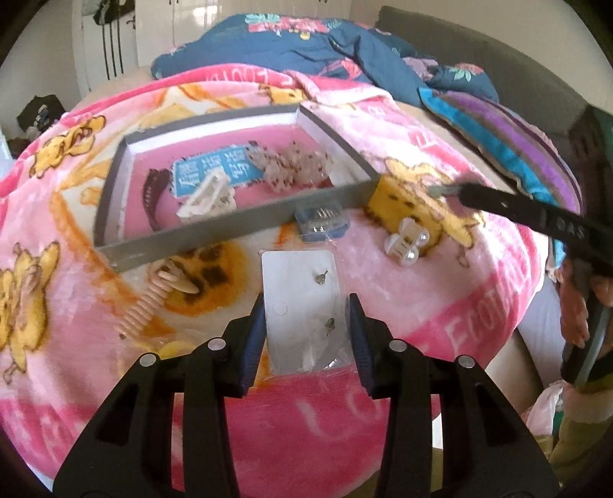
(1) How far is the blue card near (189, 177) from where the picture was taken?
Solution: 25.7 centimeters.
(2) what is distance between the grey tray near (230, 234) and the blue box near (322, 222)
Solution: 8.5 centimeters.
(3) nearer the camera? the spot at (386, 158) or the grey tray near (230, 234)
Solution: The grey tray near (230, 234).
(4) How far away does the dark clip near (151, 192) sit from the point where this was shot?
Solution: 20.0 centimeters.
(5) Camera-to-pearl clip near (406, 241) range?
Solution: 21.4 centimeters.
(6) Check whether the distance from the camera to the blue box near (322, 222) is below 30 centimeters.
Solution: Yes.
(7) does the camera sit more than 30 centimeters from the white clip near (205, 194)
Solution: No.
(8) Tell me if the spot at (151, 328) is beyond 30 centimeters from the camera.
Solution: No.
